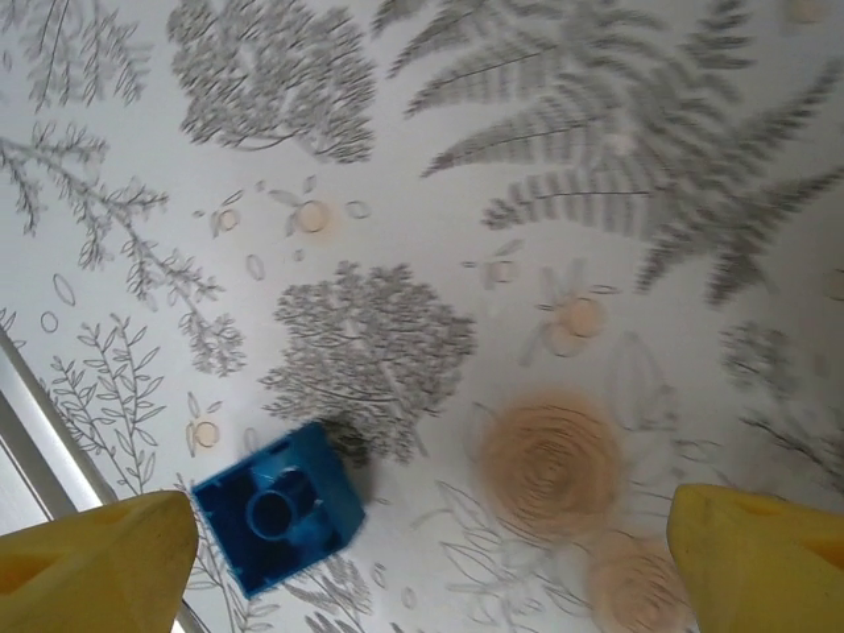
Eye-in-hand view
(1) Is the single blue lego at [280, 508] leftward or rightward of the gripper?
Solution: left
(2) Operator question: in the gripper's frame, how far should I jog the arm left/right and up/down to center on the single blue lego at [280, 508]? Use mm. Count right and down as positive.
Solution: (-39, 30)
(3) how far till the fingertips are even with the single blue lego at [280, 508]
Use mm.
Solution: 31
